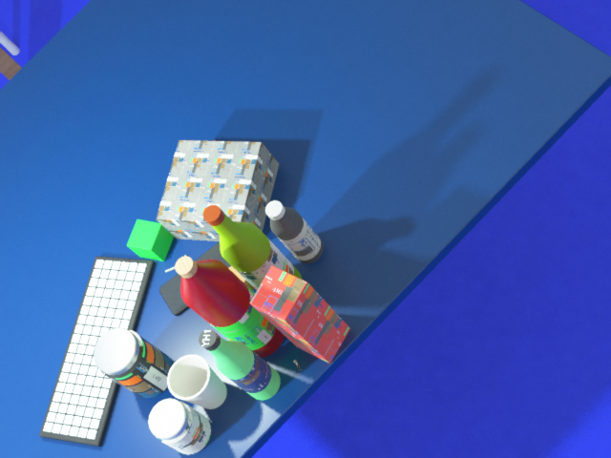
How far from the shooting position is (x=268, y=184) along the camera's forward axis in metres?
2.099

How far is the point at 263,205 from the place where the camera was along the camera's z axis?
2081 millimetres

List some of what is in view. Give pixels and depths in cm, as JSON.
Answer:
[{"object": "bottle", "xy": [294, 233], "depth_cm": 192.2}, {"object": "keyboard", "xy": [78, 373], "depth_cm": 207.9}]

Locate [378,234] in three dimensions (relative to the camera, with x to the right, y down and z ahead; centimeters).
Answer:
(12.9, 0.9, 199.5)

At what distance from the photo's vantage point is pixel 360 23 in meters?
2.209

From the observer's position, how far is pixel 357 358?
2.807m

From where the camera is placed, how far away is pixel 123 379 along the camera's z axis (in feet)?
6.310

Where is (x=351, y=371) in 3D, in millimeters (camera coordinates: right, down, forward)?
(115, 353, 2797)

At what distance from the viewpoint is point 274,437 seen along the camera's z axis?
2.796 meters

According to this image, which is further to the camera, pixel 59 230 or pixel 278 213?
pixel 59 230

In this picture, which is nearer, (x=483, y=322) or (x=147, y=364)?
(x=147, y=364)

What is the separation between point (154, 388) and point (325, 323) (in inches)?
13.76

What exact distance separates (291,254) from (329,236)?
0.253 ft

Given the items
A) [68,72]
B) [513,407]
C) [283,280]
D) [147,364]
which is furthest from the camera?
[513,407]

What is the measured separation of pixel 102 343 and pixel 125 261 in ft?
0.831

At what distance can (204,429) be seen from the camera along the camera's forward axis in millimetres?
1920

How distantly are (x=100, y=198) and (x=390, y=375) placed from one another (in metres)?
0.898

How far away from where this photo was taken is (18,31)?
375.0 cm
